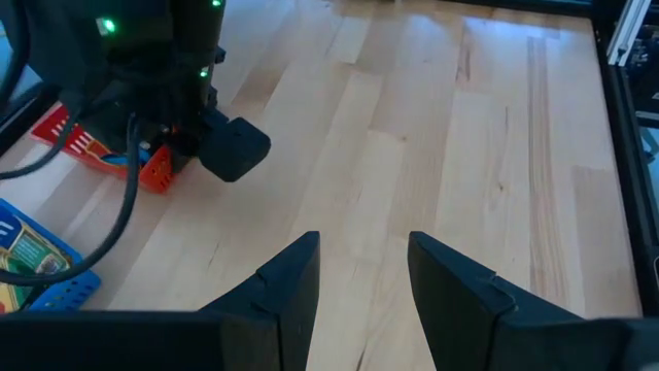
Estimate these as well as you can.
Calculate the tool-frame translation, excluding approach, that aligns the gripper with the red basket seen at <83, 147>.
Left by 0.283m / down by 0.026m
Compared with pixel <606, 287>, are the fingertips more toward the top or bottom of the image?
Top
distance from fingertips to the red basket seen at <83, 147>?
~0.383m
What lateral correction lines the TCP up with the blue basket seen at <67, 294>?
Left by 0.240m
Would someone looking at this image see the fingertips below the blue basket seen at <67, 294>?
No
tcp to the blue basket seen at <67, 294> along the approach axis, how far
~0.139m
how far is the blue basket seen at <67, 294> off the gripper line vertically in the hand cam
Down by 0.127m
